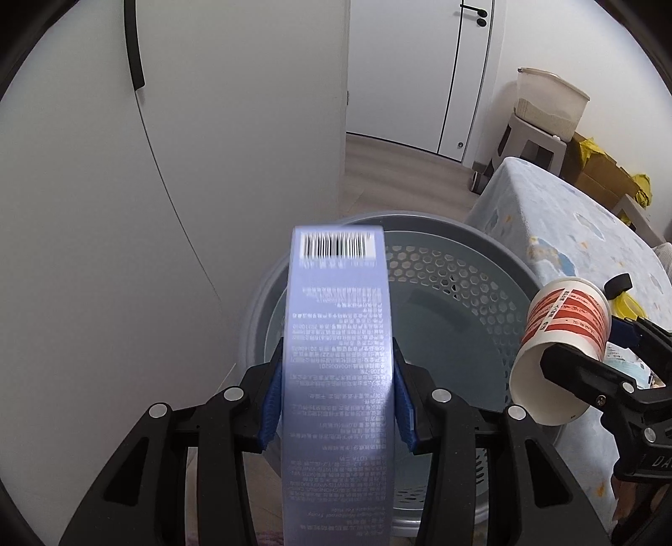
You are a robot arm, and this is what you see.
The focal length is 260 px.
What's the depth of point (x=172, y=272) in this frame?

Around 30.9 centimeters.

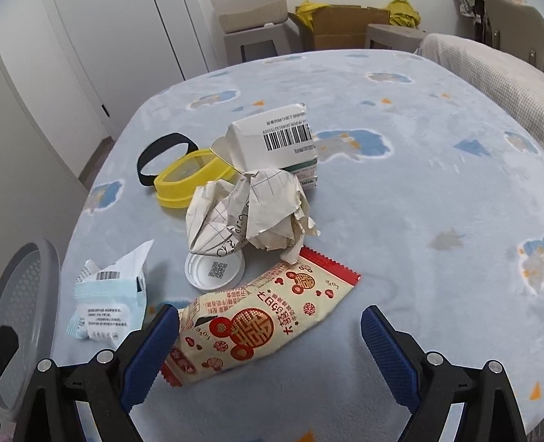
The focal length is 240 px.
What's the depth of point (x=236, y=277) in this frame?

Around 15.2 centimeters.

